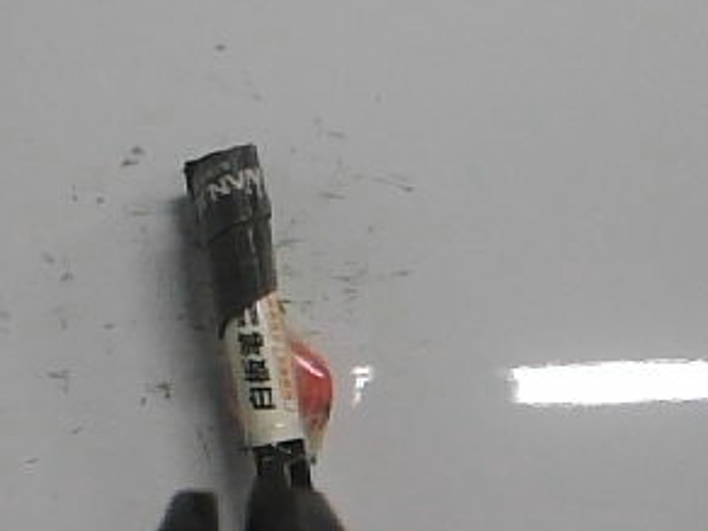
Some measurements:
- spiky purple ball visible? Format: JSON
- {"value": false}
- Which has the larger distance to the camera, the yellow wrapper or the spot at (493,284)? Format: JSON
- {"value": null}
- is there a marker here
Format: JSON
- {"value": true}
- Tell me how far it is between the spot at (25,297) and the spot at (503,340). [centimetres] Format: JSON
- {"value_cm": 13.6}
